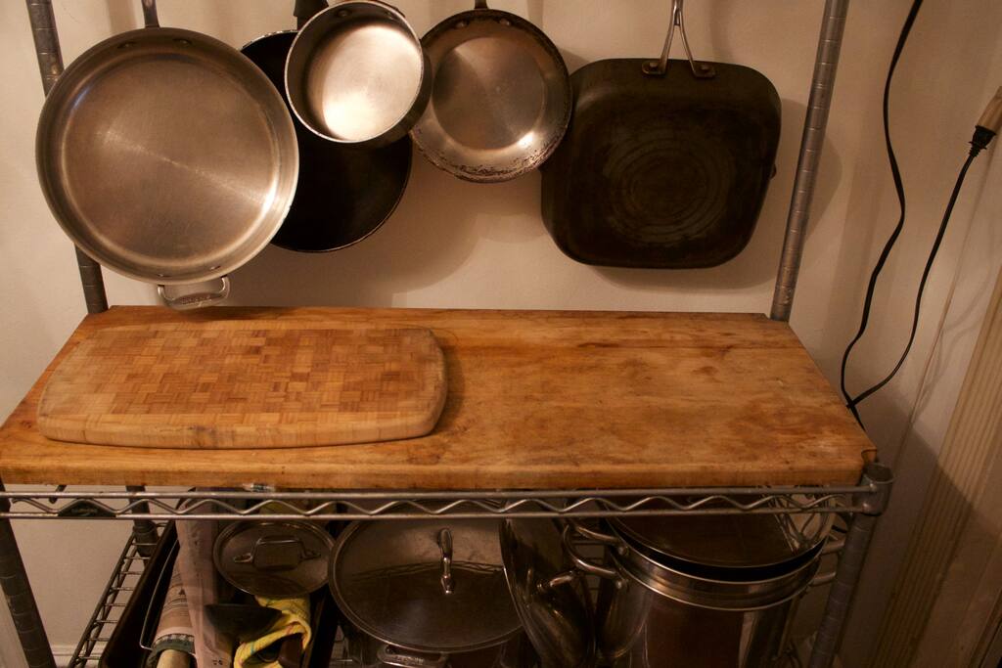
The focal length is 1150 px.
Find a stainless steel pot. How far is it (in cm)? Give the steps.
Position in the image: (425, 585)
Opposite edges: (331, 562), (513, 605)
Size in pixels = √((513 − 331)² + (605 − 562)²) = 187 px
Real size ≈ 24.2 cm
Distance = focal length × real size ÷ size in pixels = 1150 × 24.2 ÷ 187 = 148.8 cm
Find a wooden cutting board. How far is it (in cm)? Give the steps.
Position in the image: (246, 386)
Opposite edges: (44, 392), (444, 380)
Size in pixels = √((444 − 44)² + (392 − 380)²) = 400 px
Real size ≈ 46.0 cm
Distance = focal length × real size ÷ size in pixels = 1150 × 46.0 ÷ 400 = 132.2 cm
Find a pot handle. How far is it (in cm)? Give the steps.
Position in the image: (196, 296)
Opposite edges: (161, 298), (228, 291)
Size in pixels = √((228 − 161)² + (298 − 291)²) = 67 px
Real size ≈ 8.7 cm
Distance = focal length × real size ÷ size in pixels = 1150 × 8.7 ÷ 67 = 149.3 cm
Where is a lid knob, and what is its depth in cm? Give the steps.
Position in the image: (446, 560)
Opposite edges: (444, 529), (448, 594)
Size in pixels = √((448 − 444)² + (594 − 529)²) = 65 px
Real size ≈ 8.3 cm
Distance = focal length × real size ÷ size in pixels = 1150 × 8.3 ÷ 65 = 146.8 cm
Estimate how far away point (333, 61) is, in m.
1.442
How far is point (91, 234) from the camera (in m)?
1.420
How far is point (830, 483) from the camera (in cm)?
132.5
